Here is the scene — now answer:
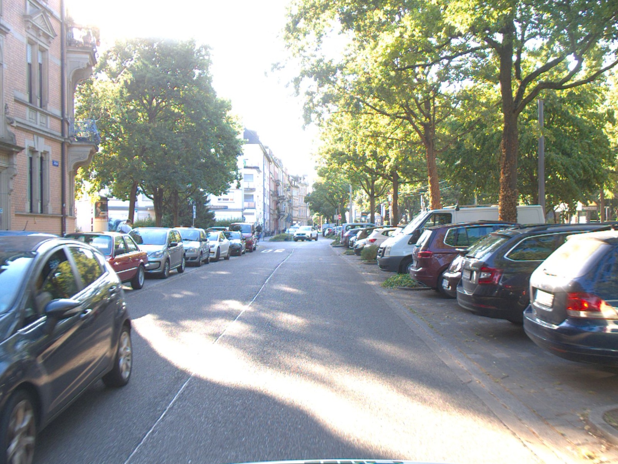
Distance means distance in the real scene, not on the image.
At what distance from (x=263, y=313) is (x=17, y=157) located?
13.1m

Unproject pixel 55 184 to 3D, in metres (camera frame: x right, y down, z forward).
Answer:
(-9.66, -1.74, 23.96)

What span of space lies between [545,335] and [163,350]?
460 cm

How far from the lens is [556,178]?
3037cm

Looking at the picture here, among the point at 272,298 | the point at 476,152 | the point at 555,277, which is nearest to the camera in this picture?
the point at 555,277

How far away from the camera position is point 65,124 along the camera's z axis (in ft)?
80.9

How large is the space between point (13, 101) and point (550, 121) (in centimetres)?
2417

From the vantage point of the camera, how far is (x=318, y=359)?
736 centimetres

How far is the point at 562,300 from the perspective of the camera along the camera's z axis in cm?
600

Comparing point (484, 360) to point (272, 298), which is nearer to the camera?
point (484, 360)

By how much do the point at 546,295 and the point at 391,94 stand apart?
14798mm

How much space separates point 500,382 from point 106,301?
391cm

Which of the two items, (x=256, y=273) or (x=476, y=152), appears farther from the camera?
(x=476, y=152)

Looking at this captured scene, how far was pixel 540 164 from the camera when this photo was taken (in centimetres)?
2842

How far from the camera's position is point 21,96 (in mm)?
21285

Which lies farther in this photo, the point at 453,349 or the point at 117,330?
the point at 453,349

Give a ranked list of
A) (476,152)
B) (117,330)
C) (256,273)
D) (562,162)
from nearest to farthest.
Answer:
(117,330)
(256,273)
(562,162)
(476,152)

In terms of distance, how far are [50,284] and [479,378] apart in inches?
171

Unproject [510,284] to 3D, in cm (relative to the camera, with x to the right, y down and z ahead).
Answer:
(270, 67, 832)

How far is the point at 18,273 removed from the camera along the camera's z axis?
20.3 feet

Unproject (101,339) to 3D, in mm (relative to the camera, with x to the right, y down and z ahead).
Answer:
(-1774, 876, 5381)

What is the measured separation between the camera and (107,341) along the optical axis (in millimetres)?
5536

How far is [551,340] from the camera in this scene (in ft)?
20.0
